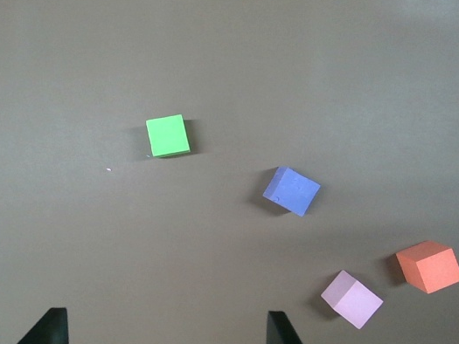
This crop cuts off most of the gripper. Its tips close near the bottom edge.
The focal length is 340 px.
(1) From the tips of the fingers, how far forward along the approach axis is the green cube at [165, 131]?
Solution: Depth-wise, along the approach, the green cube at [165, 131] lies in front of the fingers by 15.6 inches.
(2) How much left-right adjustment before the fingers are lined up with the green cube at [165, 131]?
Solution: The left/right gap between the gripper fingers and the green cube at [165, 131] measures 1.1 inches to the left.
